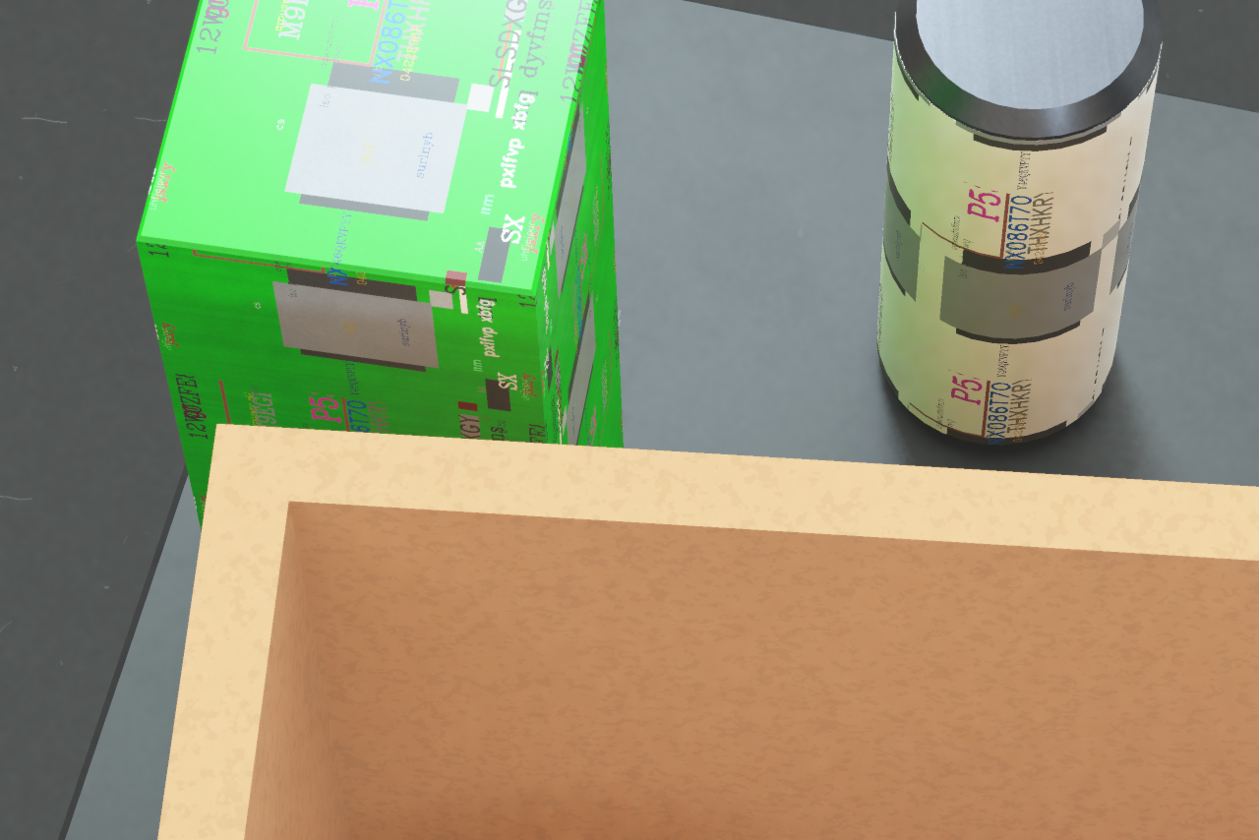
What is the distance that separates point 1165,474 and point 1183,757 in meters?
0.196

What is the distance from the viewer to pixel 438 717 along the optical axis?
799mm

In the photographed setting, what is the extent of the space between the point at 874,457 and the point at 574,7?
0.217 meters

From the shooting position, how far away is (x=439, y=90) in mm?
783

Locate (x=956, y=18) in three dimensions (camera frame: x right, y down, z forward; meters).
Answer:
(0.065, -0.079, 0.877)

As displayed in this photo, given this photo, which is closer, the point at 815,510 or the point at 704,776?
the point at 815,510

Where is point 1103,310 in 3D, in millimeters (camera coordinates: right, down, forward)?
(101, -23, 943)

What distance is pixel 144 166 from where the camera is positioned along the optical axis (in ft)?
6.832

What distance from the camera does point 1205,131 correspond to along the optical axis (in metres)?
1.021

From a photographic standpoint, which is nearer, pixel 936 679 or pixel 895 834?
pixel 936 679

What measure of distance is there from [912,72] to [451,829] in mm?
175

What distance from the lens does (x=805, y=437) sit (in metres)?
0.984

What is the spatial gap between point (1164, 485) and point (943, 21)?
17.5 centimetres

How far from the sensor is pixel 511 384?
791 millimetres

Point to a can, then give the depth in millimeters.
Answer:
(1011, 208), 891 millimeters

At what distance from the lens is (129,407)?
2.019 metres

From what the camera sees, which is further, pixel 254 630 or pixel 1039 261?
pixel 1039 261

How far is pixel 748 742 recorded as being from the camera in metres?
0.798
